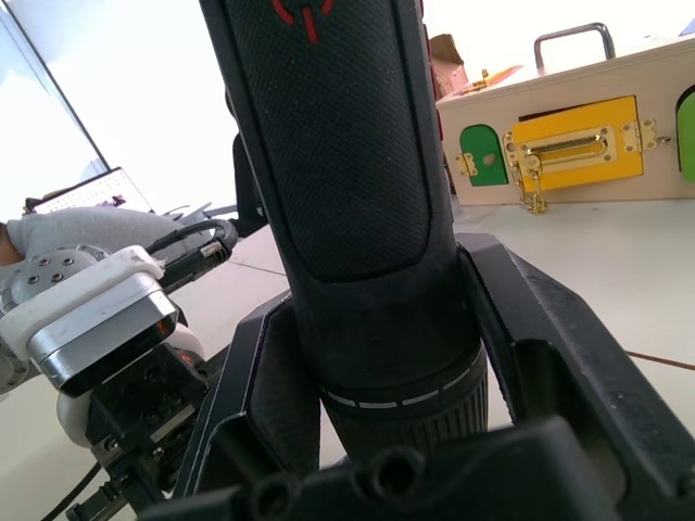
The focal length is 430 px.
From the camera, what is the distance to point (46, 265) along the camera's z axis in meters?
0.157

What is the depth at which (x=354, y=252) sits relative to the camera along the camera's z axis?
6.7 centimetres

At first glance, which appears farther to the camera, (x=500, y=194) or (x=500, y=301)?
(x=500, y=194)

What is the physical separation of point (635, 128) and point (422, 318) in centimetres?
38.0

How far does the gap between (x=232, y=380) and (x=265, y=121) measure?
0.132 feet

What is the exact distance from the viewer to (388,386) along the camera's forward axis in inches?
2.99

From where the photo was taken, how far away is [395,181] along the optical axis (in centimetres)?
6.4

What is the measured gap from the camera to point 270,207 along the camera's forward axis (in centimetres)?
6.9

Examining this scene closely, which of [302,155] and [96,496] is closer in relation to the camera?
[302,155]

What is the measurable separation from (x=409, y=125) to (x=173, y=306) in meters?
0.112

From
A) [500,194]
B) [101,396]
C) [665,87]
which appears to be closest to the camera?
[101,396]

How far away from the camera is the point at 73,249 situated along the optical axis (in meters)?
0.171

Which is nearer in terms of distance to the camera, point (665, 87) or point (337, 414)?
point (337, 414)

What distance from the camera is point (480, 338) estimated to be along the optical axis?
0.080m

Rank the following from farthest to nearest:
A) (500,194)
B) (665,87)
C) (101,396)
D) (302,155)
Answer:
1. (500,194)
2. (665,87)
3. (101,396)
4. (302,155)

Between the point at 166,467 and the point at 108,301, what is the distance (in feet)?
0.259

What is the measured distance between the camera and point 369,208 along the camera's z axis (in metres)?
0.065

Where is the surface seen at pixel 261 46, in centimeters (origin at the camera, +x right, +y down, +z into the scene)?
(-1.2, -2.9, 5.8)

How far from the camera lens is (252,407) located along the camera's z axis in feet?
0.203

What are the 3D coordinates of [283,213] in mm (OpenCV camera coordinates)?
(-10, -7, 68)

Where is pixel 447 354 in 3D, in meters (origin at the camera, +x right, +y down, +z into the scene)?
(0.018, 0.017, 0.076)

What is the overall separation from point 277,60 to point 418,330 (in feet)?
0.156

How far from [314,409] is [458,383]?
0.090 ft
